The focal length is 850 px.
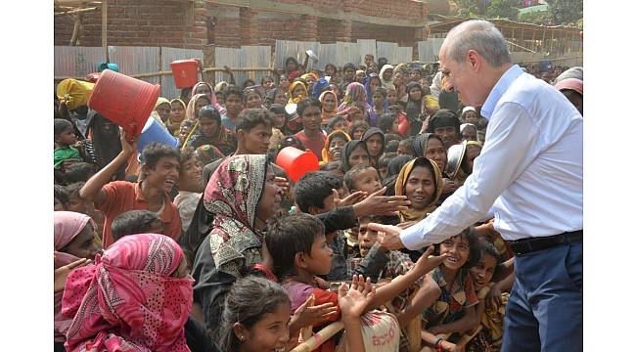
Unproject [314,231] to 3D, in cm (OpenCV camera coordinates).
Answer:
(-1, 21, 322)

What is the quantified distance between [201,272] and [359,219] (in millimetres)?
1067

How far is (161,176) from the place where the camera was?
4422 mm

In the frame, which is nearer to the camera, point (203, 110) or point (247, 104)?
point (203, 110)

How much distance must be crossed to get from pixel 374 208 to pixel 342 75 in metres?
11.9

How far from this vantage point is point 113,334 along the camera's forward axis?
2527 mm

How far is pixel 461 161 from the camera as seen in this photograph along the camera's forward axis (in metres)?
5.57

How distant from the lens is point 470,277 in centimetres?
411

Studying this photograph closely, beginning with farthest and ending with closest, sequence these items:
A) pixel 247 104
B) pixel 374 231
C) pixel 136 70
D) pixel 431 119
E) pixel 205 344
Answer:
pixel 136 70 → pixel 247 104 → pixel 431 119 → pixel 374 231 → pixel 205 344

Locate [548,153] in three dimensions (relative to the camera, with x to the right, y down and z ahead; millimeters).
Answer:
(767, -77, 2824)

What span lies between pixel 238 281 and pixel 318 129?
504cm

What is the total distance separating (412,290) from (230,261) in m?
0.89

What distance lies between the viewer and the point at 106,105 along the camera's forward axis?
473 centimetres

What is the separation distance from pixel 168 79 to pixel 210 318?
8749 mm

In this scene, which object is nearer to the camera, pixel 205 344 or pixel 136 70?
pixel 205 344

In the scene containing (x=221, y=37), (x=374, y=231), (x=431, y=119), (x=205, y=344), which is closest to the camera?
(x=205, y=344)

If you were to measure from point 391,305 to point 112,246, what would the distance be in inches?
54.7

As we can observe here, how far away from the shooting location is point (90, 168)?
5.10 metres

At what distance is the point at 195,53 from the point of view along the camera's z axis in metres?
12.0

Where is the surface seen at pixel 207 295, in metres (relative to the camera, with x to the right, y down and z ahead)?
(-0.40, 0.44, 3.12)

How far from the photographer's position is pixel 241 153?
16.6 ft

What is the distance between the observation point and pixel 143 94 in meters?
4.73

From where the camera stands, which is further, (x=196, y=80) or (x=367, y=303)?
(x=196, y=80)
